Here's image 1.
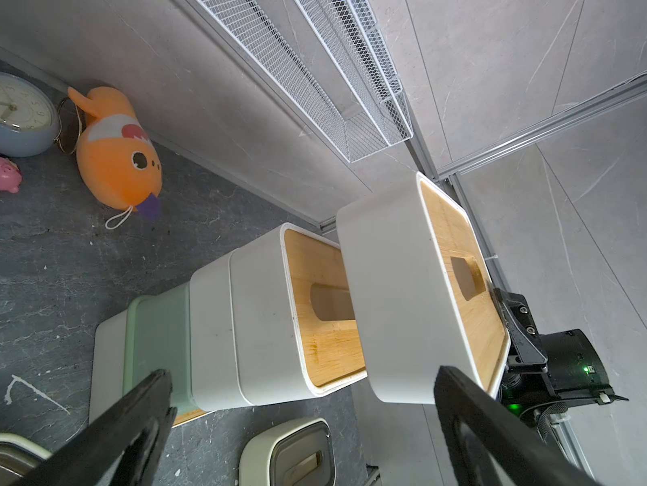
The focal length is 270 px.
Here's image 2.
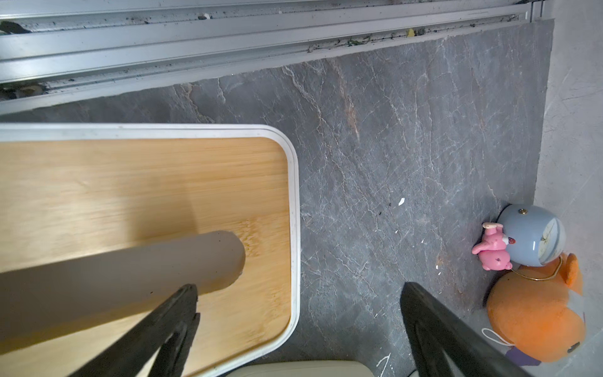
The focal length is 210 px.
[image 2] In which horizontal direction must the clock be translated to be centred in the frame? Left
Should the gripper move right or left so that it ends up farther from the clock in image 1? Right
